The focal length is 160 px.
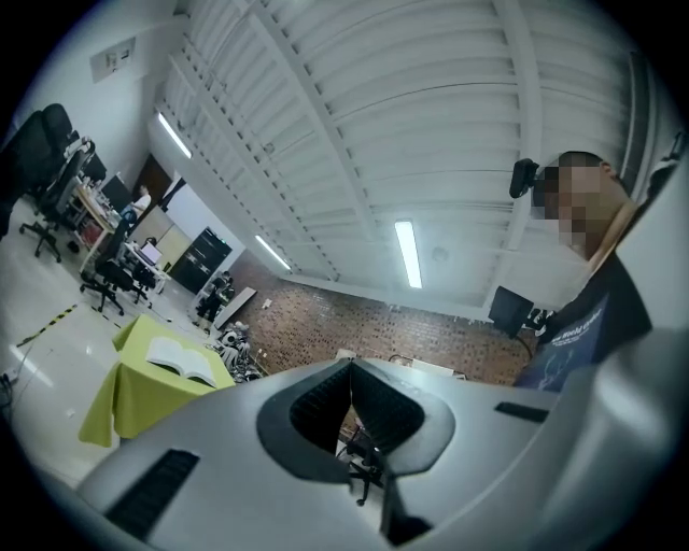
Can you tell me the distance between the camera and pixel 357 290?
11.847 feet

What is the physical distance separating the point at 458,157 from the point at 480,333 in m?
2.426

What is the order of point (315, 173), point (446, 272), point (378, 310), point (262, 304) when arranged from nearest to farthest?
point (315, 173) → point (446, 272) → point (378, 310) → point (262, 304)

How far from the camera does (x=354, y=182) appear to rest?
67.65 inches

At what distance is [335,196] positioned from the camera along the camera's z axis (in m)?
2.134

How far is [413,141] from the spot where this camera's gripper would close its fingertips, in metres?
1.816

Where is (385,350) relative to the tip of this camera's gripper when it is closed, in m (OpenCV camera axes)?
(0.621, 1.127, 2.465)

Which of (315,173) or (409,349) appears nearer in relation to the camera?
(315,173)

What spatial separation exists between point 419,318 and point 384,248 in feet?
4.419

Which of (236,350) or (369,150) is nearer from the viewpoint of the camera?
(369,150)

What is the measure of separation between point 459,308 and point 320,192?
9.530ft

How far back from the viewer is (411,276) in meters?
2.153

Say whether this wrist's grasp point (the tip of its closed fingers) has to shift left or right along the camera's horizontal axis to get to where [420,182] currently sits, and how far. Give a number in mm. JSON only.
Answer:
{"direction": "right", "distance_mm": 752}

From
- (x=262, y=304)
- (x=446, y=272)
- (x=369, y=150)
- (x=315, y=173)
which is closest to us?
(x=369, y=150)

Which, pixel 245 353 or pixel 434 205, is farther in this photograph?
pixel 245 353

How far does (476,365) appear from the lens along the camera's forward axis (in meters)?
1.857

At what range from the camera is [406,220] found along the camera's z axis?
1504 mm

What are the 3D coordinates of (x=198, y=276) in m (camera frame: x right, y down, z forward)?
(-7.708, -0.199, 6.705)

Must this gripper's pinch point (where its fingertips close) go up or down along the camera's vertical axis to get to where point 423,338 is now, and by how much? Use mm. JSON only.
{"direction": "down", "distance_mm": 902}

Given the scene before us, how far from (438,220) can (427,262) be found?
782 mm

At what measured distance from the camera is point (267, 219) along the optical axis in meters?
3.365

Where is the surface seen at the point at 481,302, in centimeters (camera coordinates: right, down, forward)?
(225.8, 39.1, 230.9)

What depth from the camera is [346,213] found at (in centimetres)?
232.4

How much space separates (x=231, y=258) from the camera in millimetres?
8104

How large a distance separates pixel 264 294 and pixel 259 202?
3041 mm

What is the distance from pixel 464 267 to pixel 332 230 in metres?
2.203

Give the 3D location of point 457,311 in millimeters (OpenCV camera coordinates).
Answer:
(1843, 539, 2456)
